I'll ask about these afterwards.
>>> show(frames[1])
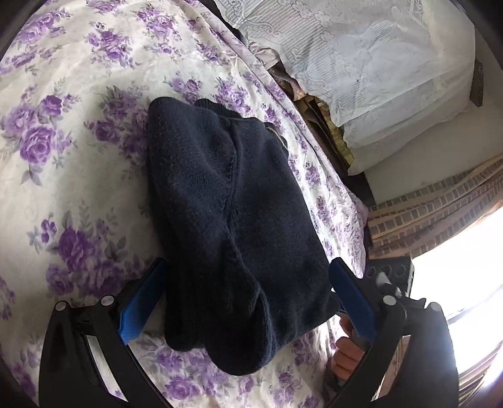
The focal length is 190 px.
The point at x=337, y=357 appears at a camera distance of 17.7 centimeters.
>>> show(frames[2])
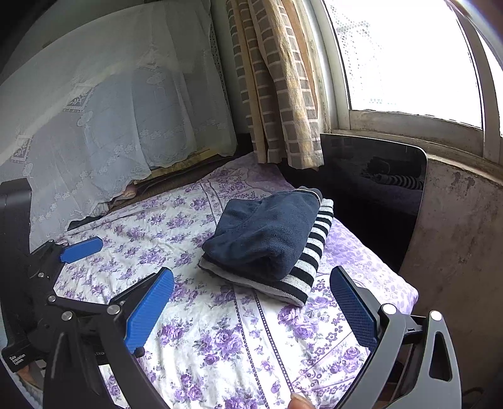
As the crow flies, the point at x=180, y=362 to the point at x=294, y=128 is 55.0 centimeters.
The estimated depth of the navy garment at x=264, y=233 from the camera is 27.1 centimeters.
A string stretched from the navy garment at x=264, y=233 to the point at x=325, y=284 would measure 13.5 centimeters.
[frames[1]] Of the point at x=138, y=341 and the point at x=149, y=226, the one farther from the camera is the point at x=149, y=226.
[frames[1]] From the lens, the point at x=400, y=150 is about 79.7 centimeters away.
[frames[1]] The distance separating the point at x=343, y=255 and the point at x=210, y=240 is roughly 52.7 centimeters.
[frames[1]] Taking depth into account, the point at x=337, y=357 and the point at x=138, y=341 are 24.3 centimeters apart.
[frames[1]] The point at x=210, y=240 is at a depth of 9.3 centimeters.
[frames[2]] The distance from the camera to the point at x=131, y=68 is 57.2 centimeters.
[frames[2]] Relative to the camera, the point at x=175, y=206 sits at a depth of 62.5 centimeters.
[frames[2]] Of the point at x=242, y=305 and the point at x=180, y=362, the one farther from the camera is the point at x=242, y=305.
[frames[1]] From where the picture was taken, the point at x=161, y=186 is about 9.3 centimeters away.
